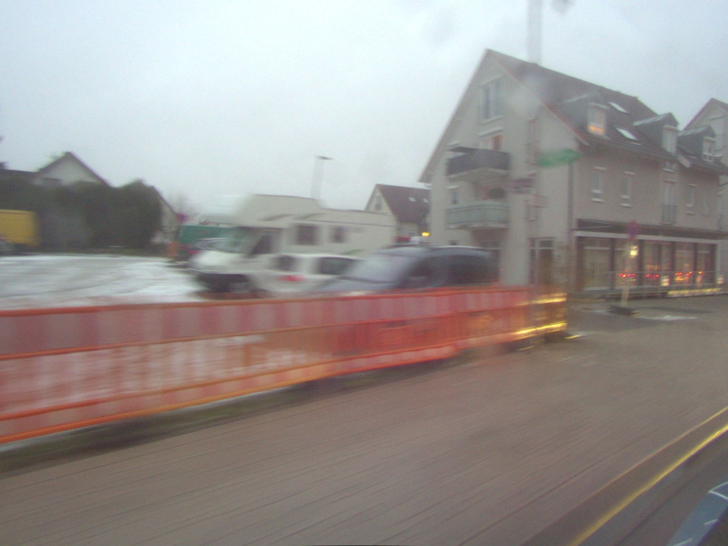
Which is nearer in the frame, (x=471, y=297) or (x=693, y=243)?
(x=471, y=297)

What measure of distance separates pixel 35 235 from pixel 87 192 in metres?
4.13

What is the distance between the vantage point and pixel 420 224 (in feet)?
234

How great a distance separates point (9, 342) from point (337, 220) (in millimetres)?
11154

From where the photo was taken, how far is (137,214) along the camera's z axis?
27.9 meters

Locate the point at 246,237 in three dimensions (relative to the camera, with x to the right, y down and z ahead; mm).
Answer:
(-3192, -943, 12280)

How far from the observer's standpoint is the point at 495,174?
81.1ft

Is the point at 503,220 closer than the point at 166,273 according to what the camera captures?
No

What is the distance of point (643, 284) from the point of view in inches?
927

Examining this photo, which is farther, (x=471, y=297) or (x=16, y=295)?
(x=16, y=295)

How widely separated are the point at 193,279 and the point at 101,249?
1909 cm

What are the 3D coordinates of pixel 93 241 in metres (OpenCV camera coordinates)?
(-16.72, -1.89, 27.83)

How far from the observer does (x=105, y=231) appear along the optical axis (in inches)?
1095

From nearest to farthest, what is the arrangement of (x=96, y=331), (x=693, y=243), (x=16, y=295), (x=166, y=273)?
(x=96, y=331) → (x=16, y=295) → (x=166, y=273) → (x=693, y=243)

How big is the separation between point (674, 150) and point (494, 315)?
22303 millimetres

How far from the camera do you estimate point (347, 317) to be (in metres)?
5.37

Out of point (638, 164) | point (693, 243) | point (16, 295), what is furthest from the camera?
point (693, 243)

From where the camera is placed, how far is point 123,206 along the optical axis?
2797cm

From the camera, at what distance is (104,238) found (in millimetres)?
28016

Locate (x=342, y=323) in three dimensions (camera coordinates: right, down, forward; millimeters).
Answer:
(-258, 578, 5384)

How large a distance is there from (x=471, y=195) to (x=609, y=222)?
7699 mm

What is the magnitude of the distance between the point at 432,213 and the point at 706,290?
15.5 meters

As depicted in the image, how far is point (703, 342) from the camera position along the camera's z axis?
30.7 feet
